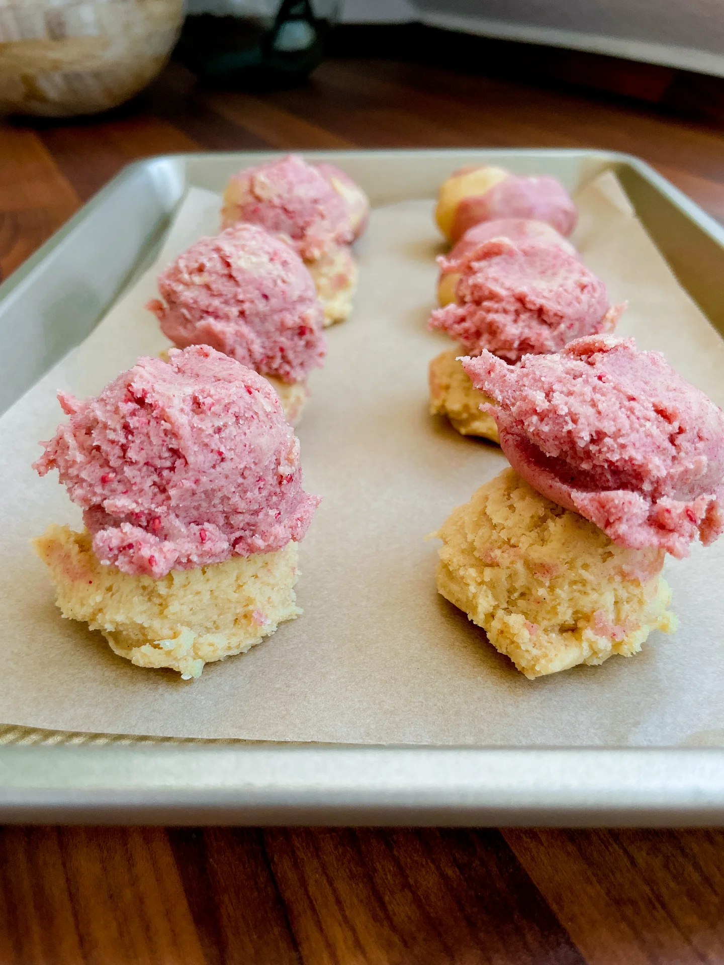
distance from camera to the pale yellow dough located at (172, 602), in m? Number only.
0.209
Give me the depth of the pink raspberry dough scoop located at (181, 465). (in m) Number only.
0.201
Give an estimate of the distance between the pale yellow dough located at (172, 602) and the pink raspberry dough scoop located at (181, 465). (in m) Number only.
0.026
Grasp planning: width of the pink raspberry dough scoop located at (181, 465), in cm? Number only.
5.0
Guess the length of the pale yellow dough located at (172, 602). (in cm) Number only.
4.4
